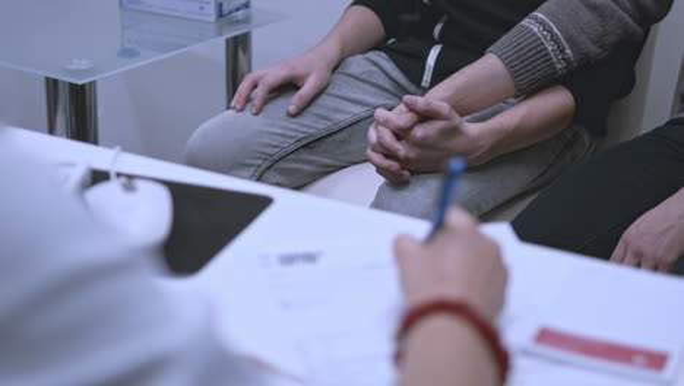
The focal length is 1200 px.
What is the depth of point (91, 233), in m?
0.870
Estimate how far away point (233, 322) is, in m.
1.101
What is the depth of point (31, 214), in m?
0.858
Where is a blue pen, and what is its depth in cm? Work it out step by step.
Pixel: (447, 192)
Edges: (428, 239), (459, 158)
Span in the image = √((459 − 428)² + (239 − 158)²) = 87 px
Physical span ≈ 7.3 cm
Depth = focal length × physical span / span in the image = 1200 × 7.3 / 87 = 100.7 cm
